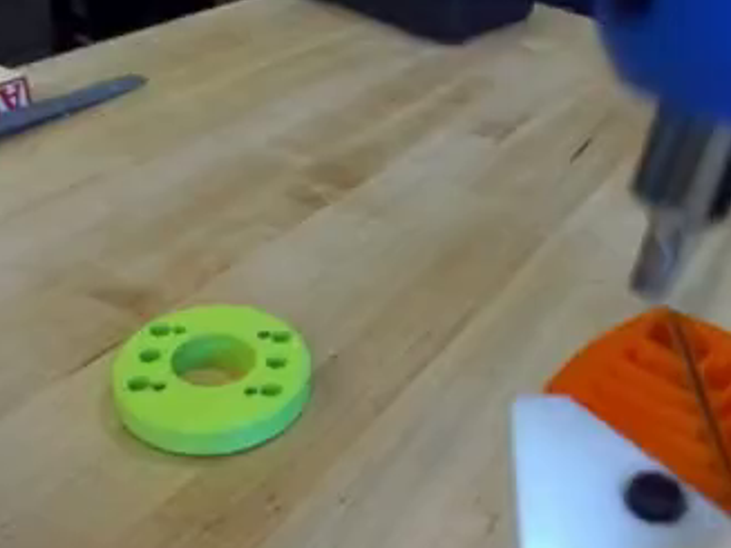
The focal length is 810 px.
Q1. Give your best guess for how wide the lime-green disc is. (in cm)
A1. Approximately 8.6 cm

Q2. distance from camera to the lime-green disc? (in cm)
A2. Approximately 40.2 cm

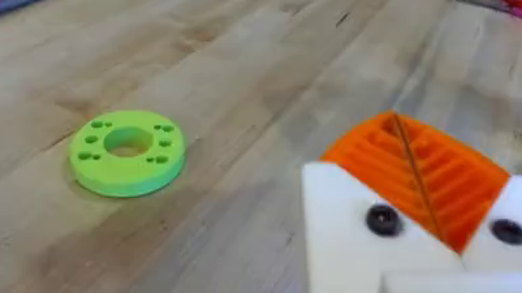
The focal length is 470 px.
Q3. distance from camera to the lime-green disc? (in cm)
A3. Approximately 40.1 cm

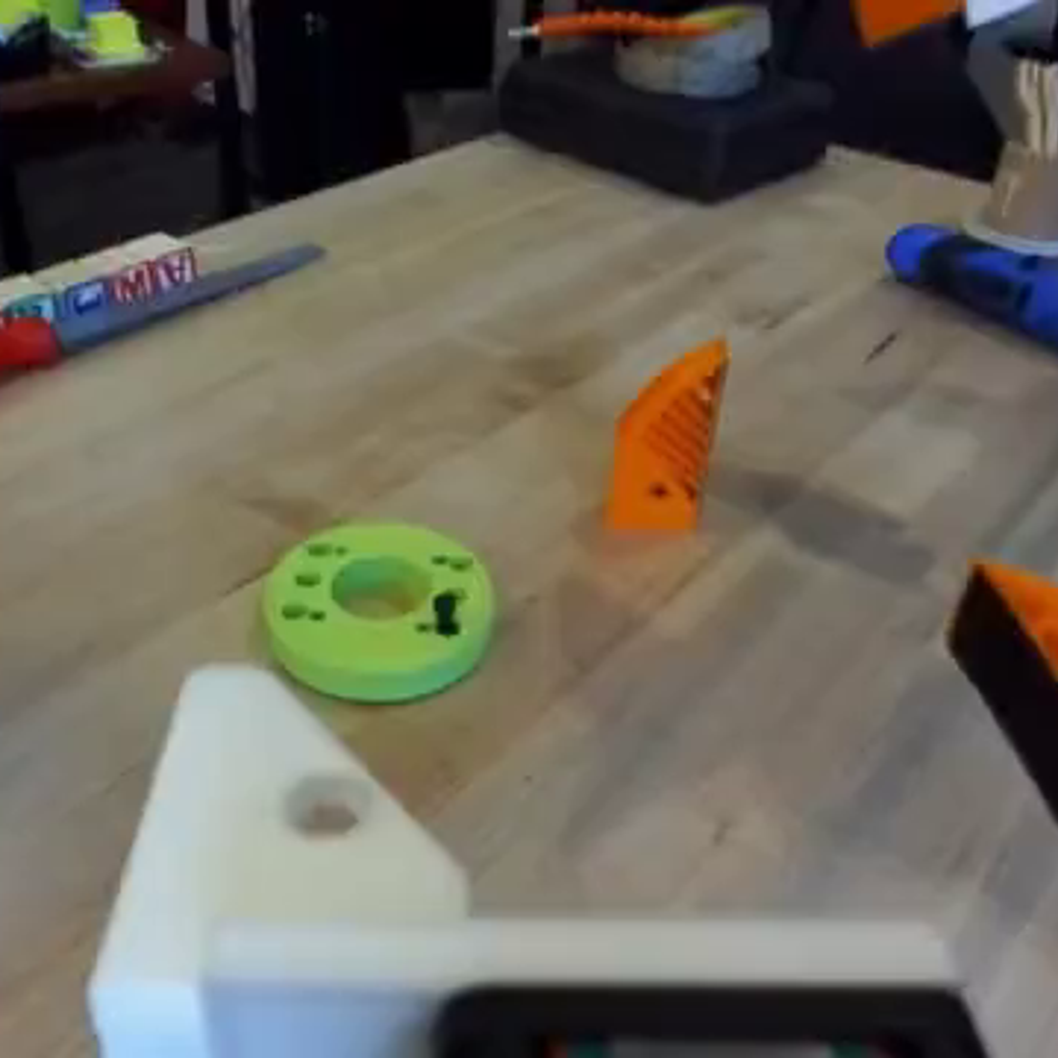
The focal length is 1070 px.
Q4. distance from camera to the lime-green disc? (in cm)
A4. Approximately 43.1 cm

